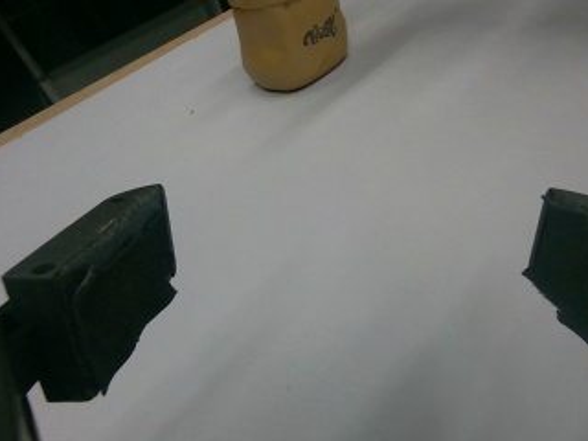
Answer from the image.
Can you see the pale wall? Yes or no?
No
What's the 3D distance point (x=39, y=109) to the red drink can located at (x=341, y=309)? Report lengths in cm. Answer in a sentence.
I can't find the red drink can in this picture.
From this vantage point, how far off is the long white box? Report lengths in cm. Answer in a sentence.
There isn't a long white box in this view.
